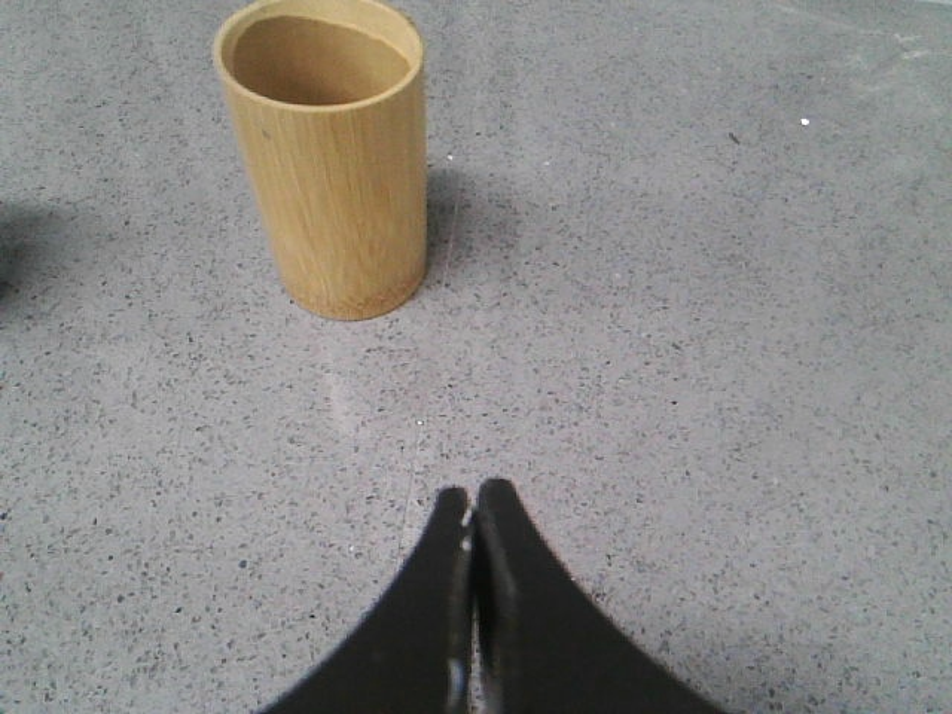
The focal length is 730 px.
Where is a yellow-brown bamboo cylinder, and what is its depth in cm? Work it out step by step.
Pixel: (322, 75)
Opposite edges: (244, 159), (424, 159)
Size in pixels = 424 - 244 = 180 px
True size ≈ 7.5 cm
Depth = focal length · true size / size in pixels = 730 · 7.5 / 180 = 30.4 cm
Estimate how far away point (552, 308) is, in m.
0.383
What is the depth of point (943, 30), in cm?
55.4
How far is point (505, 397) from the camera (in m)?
0.350
